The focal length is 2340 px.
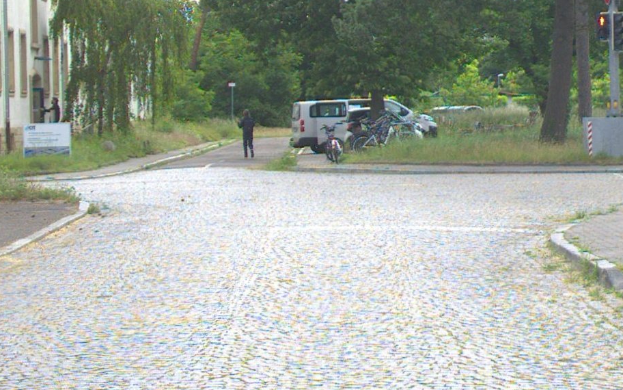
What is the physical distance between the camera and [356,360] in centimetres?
1394

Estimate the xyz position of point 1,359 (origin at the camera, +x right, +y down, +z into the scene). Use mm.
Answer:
(-1904, 1001, 14526)

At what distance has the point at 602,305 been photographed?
18044 millimetres

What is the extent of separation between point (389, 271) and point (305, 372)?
803cm

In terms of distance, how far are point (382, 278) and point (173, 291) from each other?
197 cm

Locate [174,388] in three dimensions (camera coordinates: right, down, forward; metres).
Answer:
(-0.73, 1.03, 12.60)

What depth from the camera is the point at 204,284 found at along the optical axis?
2001 cm

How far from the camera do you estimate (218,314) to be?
17.1 metres

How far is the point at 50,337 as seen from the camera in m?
15.7

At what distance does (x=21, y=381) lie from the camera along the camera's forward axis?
1328 cm

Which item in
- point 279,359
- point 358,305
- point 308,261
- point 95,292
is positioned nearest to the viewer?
point 279,359

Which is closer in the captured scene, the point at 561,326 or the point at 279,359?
the point at 279,359

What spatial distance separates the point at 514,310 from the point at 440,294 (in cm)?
180

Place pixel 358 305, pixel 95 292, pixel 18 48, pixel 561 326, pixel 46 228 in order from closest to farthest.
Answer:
pixel 561 326, pixel 358 305, pixel 95 292, pixel 46 228, pixel 18 48

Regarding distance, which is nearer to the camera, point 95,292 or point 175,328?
point 175,328

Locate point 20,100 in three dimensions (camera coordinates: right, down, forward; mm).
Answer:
(-9091, -2937, 73681)

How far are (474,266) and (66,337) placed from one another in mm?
6480

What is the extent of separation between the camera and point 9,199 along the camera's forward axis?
3682cm

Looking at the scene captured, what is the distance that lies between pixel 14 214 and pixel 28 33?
139 ft

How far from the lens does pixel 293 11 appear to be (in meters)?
72.9

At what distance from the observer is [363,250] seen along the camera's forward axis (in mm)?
24134

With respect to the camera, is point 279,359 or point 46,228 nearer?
point 279,359

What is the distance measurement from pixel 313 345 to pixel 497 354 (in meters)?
1.30
